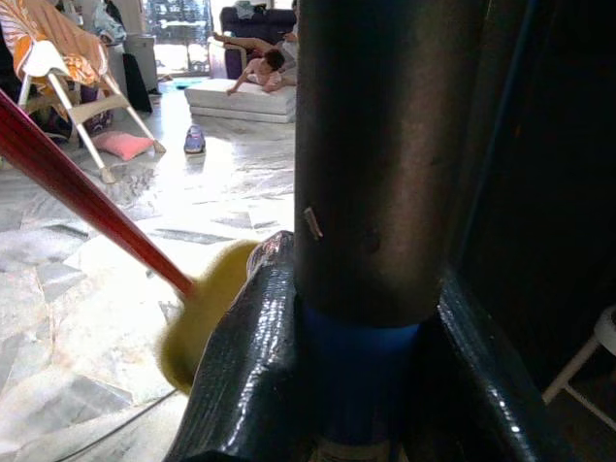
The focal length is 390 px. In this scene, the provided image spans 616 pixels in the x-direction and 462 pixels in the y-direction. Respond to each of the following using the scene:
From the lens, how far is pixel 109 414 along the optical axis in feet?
2.944

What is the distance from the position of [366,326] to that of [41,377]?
1184 millimetres

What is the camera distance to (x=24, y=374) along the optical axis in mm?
983

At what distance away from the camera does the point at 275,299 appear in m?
0.061

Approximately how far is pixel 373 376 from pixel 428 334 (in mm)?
11

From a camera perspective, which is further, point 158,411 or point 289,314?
point 158,411

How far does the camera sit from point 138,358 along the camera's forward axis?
1032 millimetres

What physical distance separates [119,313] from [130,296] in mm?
74

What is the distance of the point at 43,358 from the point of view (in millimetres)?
1024

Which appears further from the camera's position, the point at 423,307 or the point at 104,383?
the point at 104,383

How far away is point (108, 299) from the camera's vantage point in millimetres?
1219

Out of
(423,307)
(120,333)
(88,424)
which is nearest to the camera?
(423,307)

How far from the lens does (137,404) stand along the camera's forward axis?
0.919m

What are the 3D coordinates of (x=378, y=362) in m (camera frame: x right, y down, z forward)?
(0.011, 0.020, 0.061)

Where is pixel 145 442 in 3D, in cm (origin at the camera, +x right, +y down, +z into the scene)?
(-34.6, 45.0, 84.7)

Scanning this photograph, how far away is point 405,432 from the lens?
70 mm

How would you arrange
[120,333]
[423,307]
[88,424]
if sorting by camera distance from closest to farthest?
[423,307] < [88,424] < [120,333]

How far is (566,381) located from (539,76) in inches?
26.64

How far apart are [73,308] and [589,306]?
1344 millimetres

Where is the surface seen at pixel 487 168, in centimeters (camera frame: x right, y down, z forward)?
(26.6, -9.3, 57.8)

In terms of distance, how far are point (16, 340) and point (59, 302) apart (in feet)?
0.507

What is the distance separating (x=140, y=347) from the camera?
3.477 feet

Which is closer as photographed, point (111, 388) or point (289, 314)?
point (289, 314)
